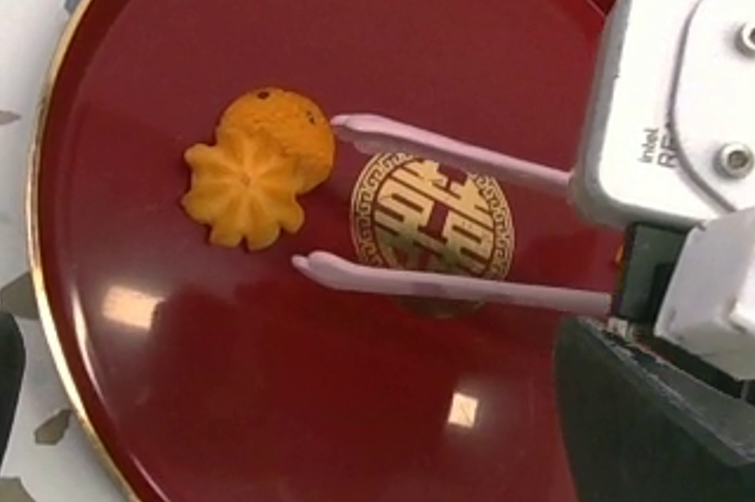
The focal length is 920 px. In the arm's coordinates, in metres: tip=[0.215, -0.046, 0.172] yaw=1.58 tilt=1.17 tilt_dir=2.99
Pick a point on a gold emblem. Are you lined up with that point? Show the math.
Gold emblem: pixel (432, 215)
Going straight down, the gripper lands at: (119, 406)
Error right in the image: about 0.114 m
Error up in the image: about 0.075 m
Image right, in the arm's axes = (cos(yaw), sin(yaw)) = (cos(1.58), sin(1.58)) = (-0.009, 1.000)
Image up, in the arm's axes = (-sin(yaw), cos(yaw)) = (-1.000, -0.009)
Move = error right * image right + error up * image up = 0.114 * (-0.009, 1.000) + 0.075 * (-1.000, -0.009) = (-0.076, 0.113) m
Goal = tip + move = (0.215, -0.046) + (-0.076, 0.113) = (0.139, 0.067) m
Distance to move = sqrt((-0.076)^2 + 0.113^2) = 0.136 m
Lined up (within 0.02 m)? 0.136 >= 0.02, so no
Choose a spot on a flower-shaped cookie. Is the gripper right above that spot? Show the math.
Flower-shaped cookie: pixel (246, 196)
Going straight down, the gripper lands at: (119, 406)
Error right in the image: about 0.035 m
Error up in the image: about 0.070 m
Image right, in the arm's axes = (cos(yaw), sin(yaw)) = (cos(1.58), sin(1.58)) = (-0.009, 1.000)
Image up, in the arm's axes = (-sin(yaw), cos(yaw)) = (-1.000, -0.009)
Move = error right * image right + error up * image up = 0.035 * (-0.009, 1.000) + 0.070 * (-1.000, -0.009) = (-0.070, 0.034) m
Goal = tip + move = (0.215, -0.046) + (-0.070, 0.034) = (0.145, -0.012) m
Distance to move = sqrt((-0.070)^2 + 0.034^2) = 0.078 m
Lined up (within 0.02 m)? 0.078 >= 0.02, so no
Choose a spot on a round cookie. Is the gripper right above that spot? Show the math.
Round cookie: pixel (279, 128)
Going straight down, the gripper lands at: (119, 406)
Error right in the image: about 0.048 m
Error up in the image: about 0.098 m
Image right, in the arm's axes = (cos(yaw), sin(yaw)) = (cos(1.58), sin(1.58)) = (-0.009, 1.000)
Image up, in the arm's axes = (-sin(yaw), cos(yaw)) = (-1.000, -0.009)
Move = error right * image right + error up * image up = 0.048 * (-0.009, 1.000) + 0.098 * (-1.000, -0.009) = (-0.098, 0.047) m
Goal = tip + move = (0.215, -0.046) + (-0.098, 0.047) = (0.117, 0.001) m
Distance to move = sqrt((-0.098)^2 + 0.047^2) = 0.109 m
Lined up (within 0.02 m)? 0.109 >= 0.02, so no
